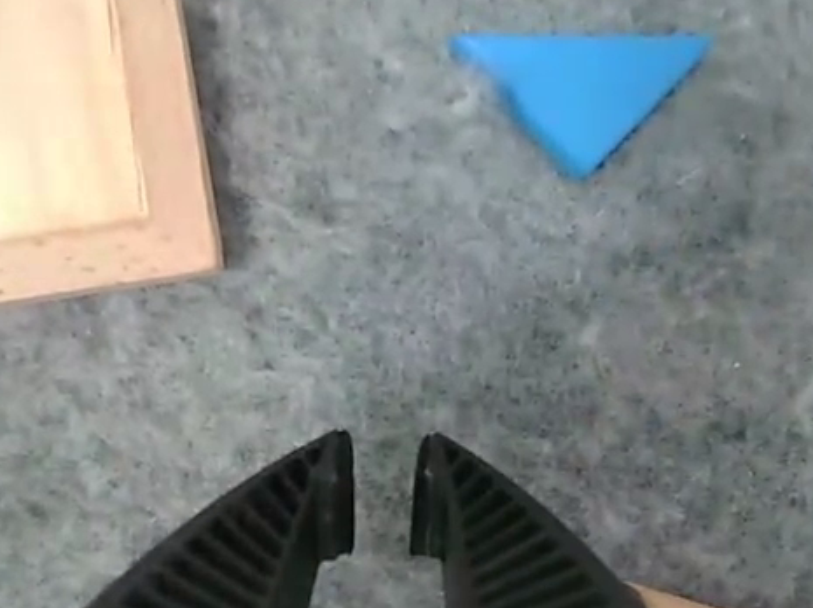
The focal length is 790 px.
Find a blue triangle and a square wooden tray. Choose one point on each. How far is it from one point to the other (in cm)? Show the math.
Blue triangle: at (579, 93), depth: about 14.4 cm
Square wooden tray: at (20, 151), depth: about 13.6 cm
Difference in the image plane: about 9.9 cm
Depth difference = 14.4 - 13.6 = 0.8 cm
Distance = sqrt(difference in the image plane^2 + depth difference^2) = sqrt(9.9^2 + 0.8^2) = 9.9 cm
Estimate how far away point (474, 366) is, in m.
0.148
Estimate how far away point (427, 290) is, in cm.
14.7
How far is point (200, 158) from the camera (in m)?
0.134
